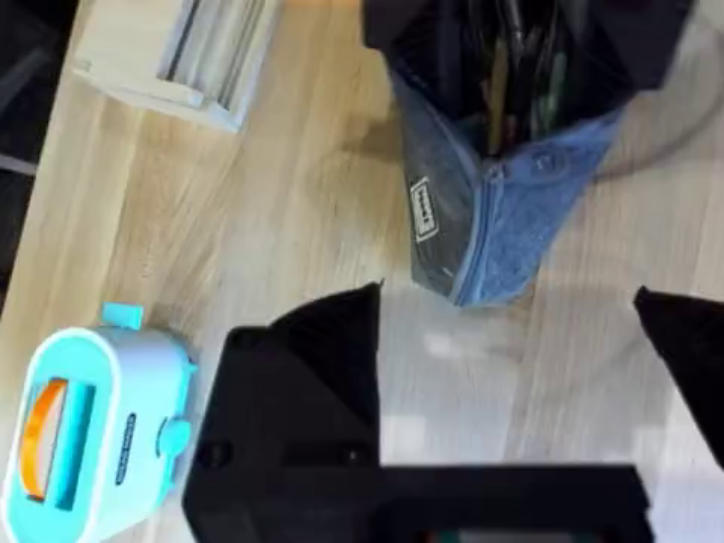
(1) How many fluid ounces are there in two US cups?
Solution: Two US cups equal 16 US fluid ounces.
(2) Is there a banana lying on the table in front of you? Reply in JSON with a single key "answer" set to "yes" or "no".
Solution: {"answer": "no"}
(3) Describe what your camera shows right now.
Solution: A light wooden surface holds a blue-grey zippered pouch with pens or similar items inside, a toy-like turquoise and white toaster, and a pale box-like object, with black gripper parts in the foreground.
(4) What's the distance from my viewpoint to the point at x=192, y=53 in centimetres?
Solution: 40.1 centimetres
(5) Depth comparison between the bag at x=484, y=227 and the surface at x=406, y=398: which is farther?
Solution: the surface at x=406, y=398
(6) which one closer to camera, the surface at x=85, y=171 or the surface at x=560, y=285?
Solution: the surface at x=560, y=285
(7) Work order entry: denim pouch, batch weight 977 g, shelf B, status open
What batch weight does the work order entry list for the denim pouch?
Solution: 977 g
